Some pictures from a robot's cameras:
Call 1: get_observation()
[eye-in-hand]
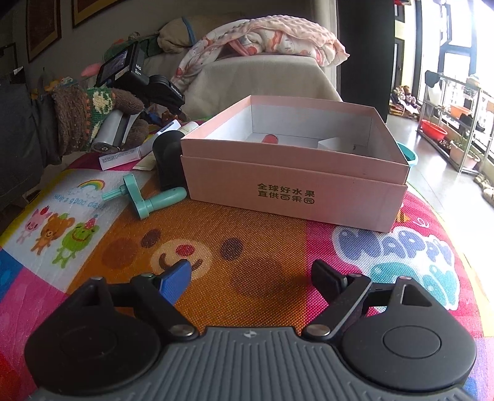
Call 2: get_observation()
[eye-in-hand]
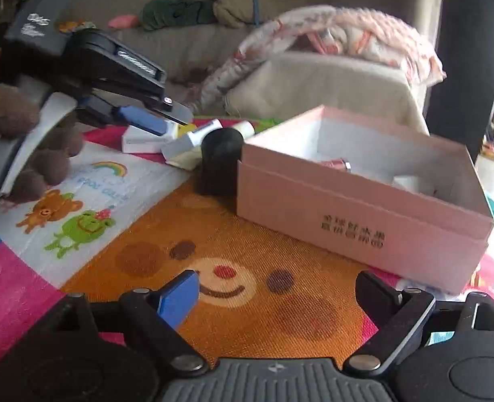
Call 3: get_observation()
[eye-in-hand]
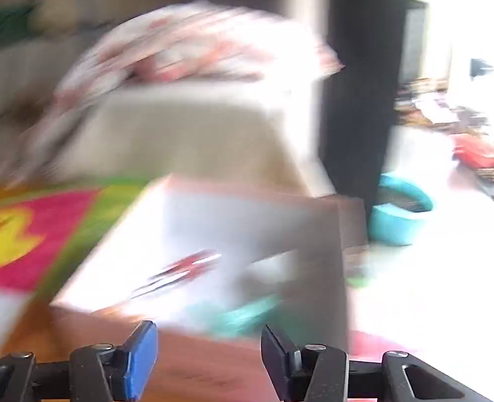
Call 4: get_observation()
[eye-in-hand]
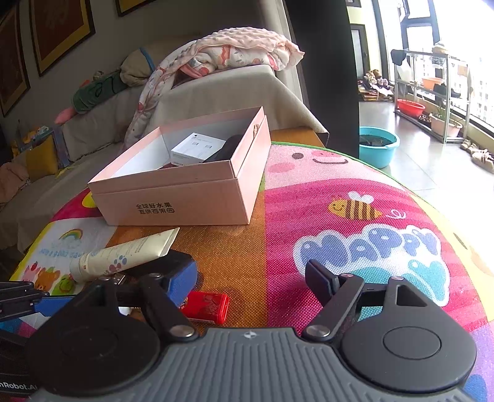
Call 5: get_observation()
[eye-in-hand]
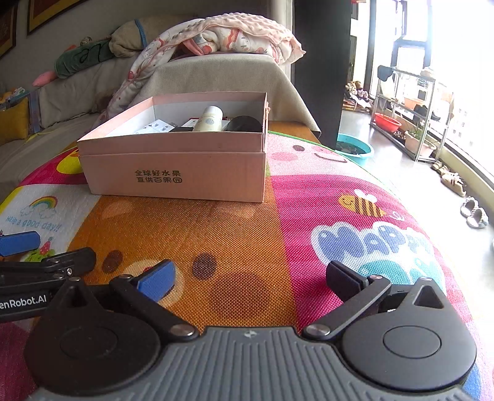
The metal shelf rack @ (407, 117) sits one thousand eight hundred thirty-eight millimetres from the camera.
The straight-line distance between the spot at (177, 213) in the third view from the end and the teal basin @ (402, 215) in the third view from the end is one thousand eighty-one millimetres.
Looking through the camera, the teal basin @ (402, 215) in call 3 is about one thousand two hundred sixty-four millimetres away.
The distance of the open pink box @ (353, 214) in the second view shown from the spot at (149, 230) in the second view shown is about one hundred sixty-one millimetres.
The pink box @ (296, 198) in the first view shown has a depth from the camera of one hundred ninety-one millimetres.
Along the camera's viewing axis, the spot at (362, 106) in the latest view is two thousand six hundred seventy-three millimetres out.
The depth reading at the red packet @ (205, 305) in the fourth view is one hundred forty-three millimetres.
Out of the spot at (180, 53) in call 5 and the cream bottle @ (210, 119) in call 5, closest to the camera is the cream bottle @ (210, 119) in call 5.
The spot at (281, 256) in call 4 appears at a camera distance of one hundred eighty millimetres.
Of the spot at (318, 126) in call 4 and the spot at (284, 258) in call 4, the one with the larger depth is the spot at (318, 126) in call 4.
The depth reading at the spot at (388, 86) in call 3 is nine hundred fifty-five millimetres.
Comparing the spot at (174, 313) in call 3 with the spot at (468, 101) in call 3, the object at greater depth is the spot at (468, 101) in call 3.
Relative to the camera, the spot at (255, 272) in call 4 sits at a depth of one hundred seventy-three millimetres.
